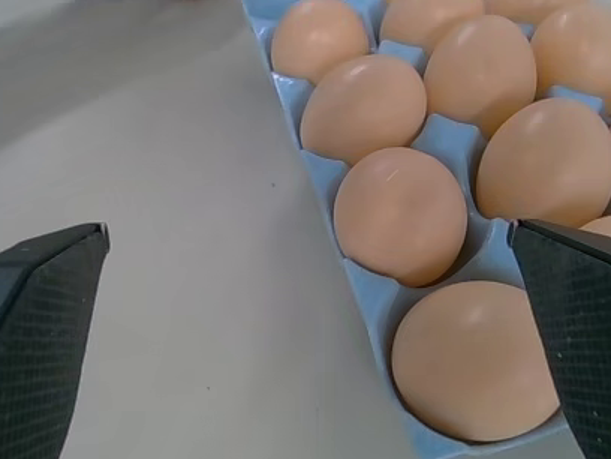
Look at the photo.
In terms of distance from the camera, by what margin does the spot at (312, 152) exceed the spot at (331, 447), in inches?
1.5 in
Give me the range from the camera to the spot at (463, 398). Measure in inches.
6.0 in
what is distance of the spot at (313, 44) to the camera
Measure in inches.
9.2 in
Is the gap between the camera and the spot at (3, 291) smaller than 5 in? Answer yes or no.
yes
